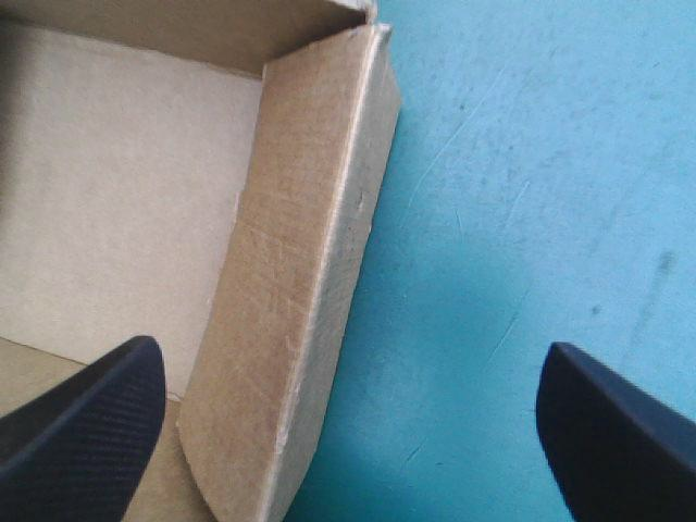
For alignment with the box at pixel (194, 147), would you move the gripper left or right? Left.
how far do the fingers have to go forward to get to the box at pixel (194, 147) 7.5 in.
